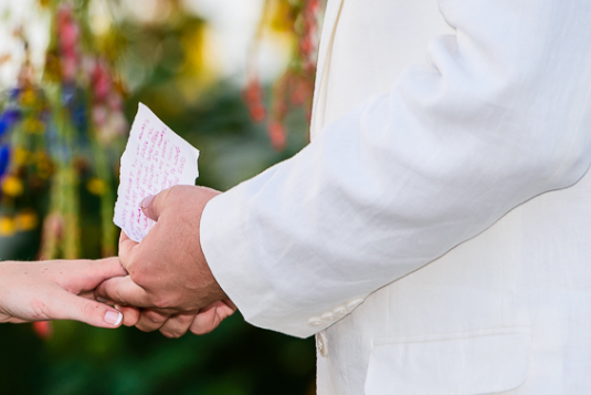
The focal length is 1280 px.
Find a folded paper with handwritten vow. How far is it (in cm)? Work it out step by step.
Position in the image: (150, 169)
Edge pixels: (127, 236), (166, 125)
Span in the image = sqrt((166 - 127)^2 + (236 - 125)^2) = 118 px
Actual span: about 10.5 cm
Depth = focal length * actual span / span in the image = 1280 * 10.5 / 118 = 113.9 cm
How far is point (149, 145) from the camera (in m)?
1.15
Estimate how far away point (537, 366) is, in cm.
96.5
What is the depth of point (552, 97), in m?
0.92
